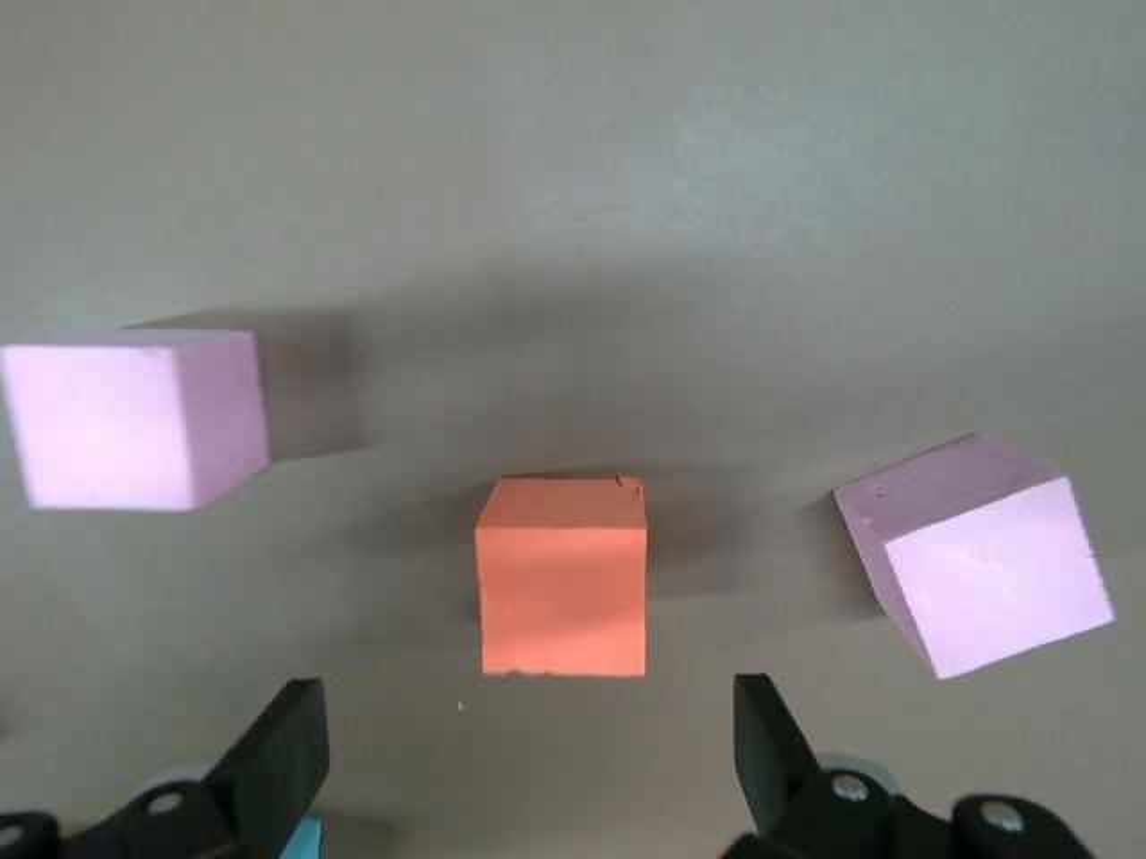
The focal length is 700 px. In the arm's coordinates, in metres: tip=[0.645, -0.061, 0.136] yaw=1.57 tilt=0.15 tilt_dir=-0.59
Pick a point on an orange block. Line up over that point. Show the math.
Orange block: at (559, 541)
Going straight down, the gripper lands at: (564, 542)
Error right in the image ≈ -0.002 m
Error up in the image ≈ 0.000 m
Image right, in the arm's axes = (cos(yaw), sin(yaw)) = (cos(1.57), sin(1.57)) = (0.001, 1.000)
Image up, in the arm's axes = (-sin(yaw), cos(yaw)) = (-1.000, 0.001)
Move = error right · image right + error up · image up = -0.002 · (0.001, 1.000) + 0.000 · (-1.000, 0.001) = (0.000, -0.002) m
Target = tip + move = (0.645, -0.061) + (0.000, -0.002) = (0.645, -0.063) m
Distance to move = √(0.000² + (-0.002)²) = 0.002 m
Lined up before the move (within 0.02 m)? 0.002 < 0.02, so yes
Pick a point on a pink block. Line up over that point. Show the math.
Pink block: at (133, 419)
Going straight down, the gripper lands at: (564, 542)
Error right in the image ≈ -0.152 m
Error up in the image ≈ 0.045 m
Image right, in the arm's axes = (cos(yaw), sin(yaw)) = (cos(1.57), sin(1.57)) = (0.001, 1.000)
Image up, in the arm's axes = (-sin(yaw), cos(yaw)) = (-1.000, 0.001)
Move = error right · image right + error up · image up = -0.152 · (0.001, 1.000) + 0.045 · (-1.000, 0.001) = (-0.045, -0.152) m
Target = tip + move = (0.645, -0.061) + (-0.045, -0.152) = (0.600, -0.213) m
Distance to move = √((-0.045)² + (-0.152)²) = 0.159 m
Lined up before the move (within 0.02 m)? 0.159 ≥ 0.02, so no
